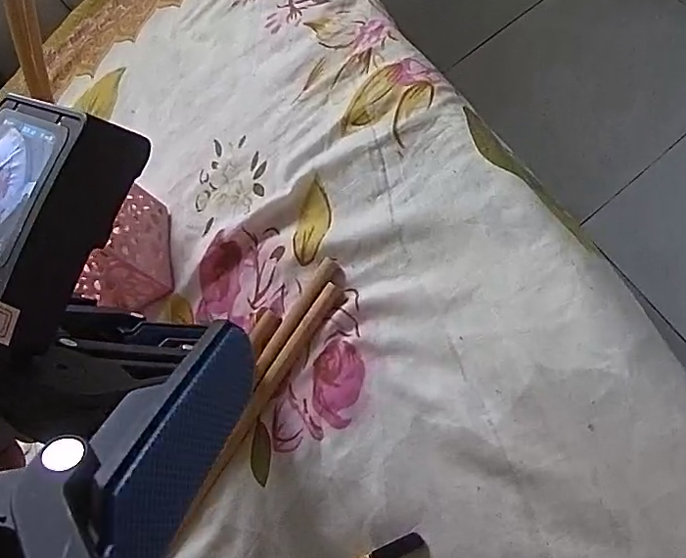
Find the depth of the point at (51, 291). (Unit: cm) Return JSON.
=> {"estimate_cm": 17.6}
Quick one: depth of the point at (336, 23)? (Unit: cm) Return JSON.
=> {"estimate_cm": 39.5}
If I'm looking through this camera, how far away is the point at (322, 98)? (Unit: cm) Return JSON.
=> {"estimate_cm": 36.6}
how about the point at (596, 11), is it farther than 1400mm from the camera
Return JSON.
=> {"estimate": false}
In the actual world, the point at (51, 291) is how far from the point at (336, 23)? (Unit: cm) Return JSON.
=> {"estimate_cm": 29.8}
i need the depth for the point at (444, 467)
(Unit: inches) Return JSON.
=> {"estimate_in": 9.5}
